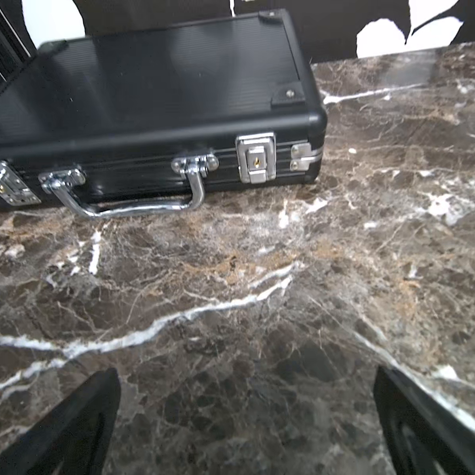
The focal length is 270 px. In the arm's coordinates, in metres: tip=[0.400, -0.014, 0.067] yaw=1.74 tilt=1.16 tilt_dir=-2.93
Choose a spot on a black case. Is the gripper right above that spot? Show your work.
Black case: pixel (126, 114)
Spot straight below the gripper: (258, 405)
Offset right in the picture ~ -0.090 m
Offset up in the picture ~ 0.170 m
Picture right, in the arm's axes = (cos(yaw), sin(yaw)) = (cos(1.74), sin(1.74)) = (-0.168, 0.986)
Picture up, in the arm's axes = (-sin(yaw), cos(yaw)) = (-0.986, -0.168)
Move = offset right * picture right + offset up * picture up = -0.090 * (-0.168, 0.986) + 0.170 * (-0.986, -0.168) = (-0.153, -0.117) m
Goal = tip + move = (0.400, -0.014) + (-0.153, -0.117) = (0.247, -0.131) m
Length of the move = sqrt((-0.153)**2 + (-0.117)**2) = 0.193 m
Lined up (within 0.02 m)? 0.193 >= 0.02, so no
